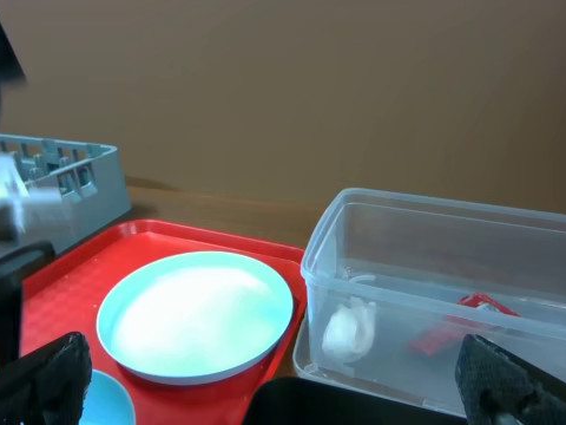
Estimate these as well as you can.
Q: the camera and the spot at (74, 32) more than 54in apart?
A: No
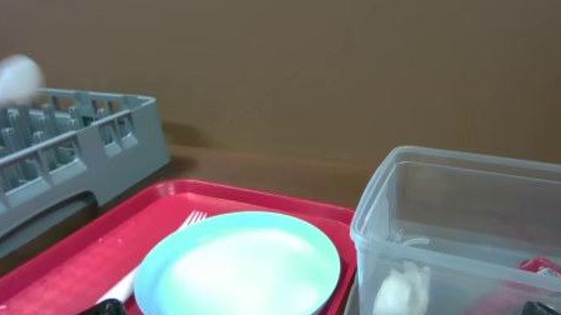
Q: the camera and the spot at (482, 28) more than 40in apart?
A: No
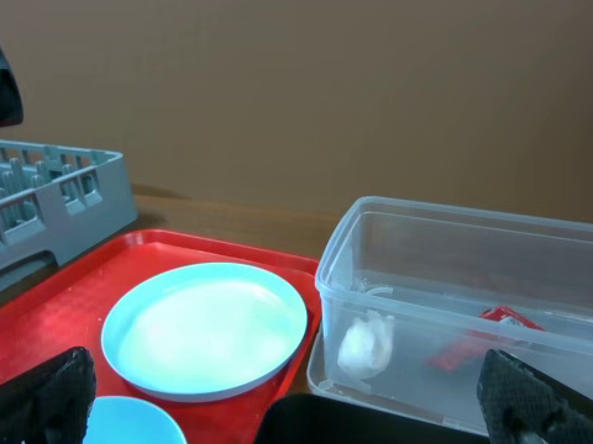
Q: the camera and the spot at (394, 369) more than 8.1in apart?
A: Yes
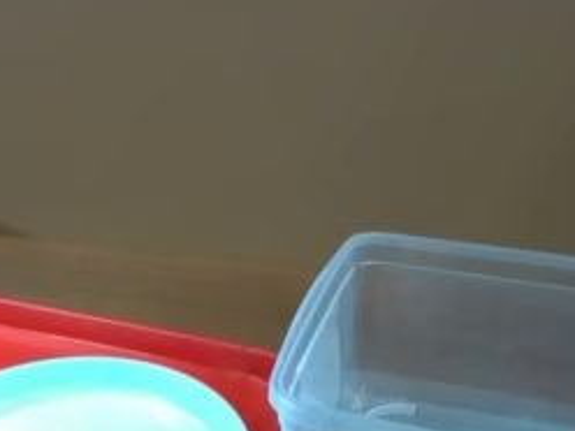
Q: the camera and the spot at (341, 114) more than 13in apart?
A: Yes
